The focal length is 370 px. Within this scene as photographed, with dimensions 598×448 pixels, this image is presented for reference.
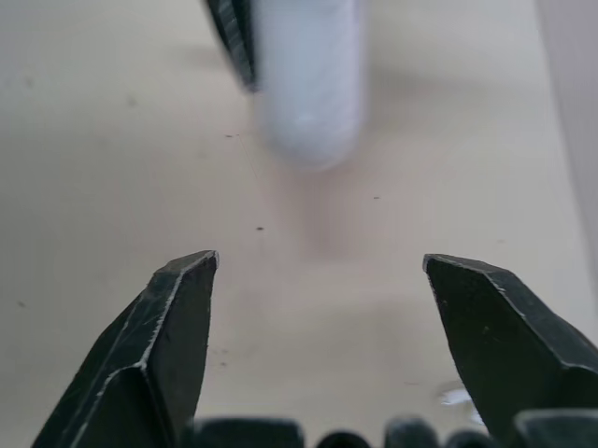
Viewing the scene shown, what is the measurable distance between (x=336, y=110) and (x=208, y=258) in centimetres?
5.0

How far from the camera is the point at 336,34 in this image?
74mm

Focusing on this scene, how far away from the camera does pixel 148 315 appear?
6.7cm

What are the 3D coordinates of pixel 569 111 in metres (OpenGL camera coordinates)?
(0.174, 0.074, -0.234)

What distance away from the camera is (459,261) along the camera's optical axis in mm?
89

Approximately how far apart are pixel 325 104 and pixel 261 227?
0.306ft

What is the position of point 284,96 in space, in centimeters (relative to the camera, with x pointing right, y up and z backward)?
(-0.3, 2.6, -7.3)

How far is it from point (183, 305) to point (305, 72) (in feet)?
0.17

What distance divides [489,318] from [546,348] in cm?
1.4

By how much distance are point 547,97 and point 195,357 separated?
0.26 metres

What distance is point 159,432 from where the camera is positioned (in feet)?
0.21

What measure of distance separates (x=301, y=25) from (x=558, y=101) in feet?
0.77

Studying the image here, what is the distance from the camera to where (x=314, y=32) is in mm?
72

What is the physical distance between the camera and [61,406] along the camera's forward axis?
55mm

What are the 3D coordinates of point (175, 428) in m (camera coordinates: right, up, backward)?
(-0.023, -0.036, -0.065)

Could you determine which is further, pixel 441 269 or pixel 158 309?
pixel 441 269

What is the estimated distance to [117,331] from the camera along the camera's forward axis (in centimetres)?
6.4

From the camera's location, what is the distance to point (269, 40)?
73mm

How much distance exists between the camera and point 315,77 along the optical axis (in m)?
0.07

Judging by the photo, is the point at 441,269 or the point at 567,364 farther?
the point at 441,269

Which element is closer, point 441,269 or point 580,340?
point 580,340
